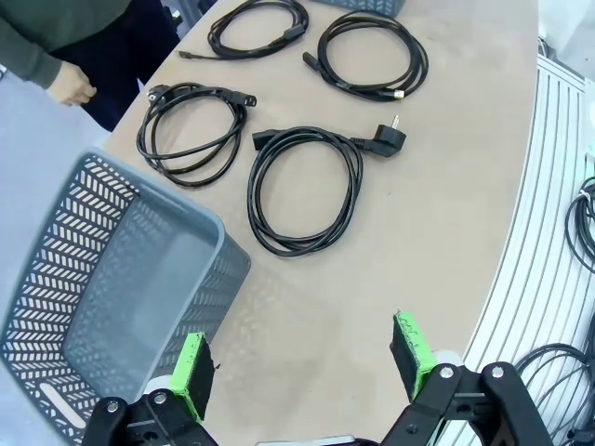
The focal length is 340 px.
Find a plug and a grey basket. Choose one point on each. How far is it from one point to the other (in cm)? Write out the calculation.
Plug: at (387, 143), depth: about 39.1 cm
Grey basket: at (133, 268), depth: about 41.5 cm
Gap across the image: about 36.6 cm
Depth gap = 41.5 - 39.1 = 2.4 cm
Straight-line distance = sqrt(gap across the image^2 + depth gap^2) = sqrt(36.6^2 + 2.4^2) = 36.7 cm
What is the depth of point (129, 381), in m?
0.375
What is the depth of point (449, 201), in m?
0.387
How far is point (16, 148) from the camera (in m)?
1.619
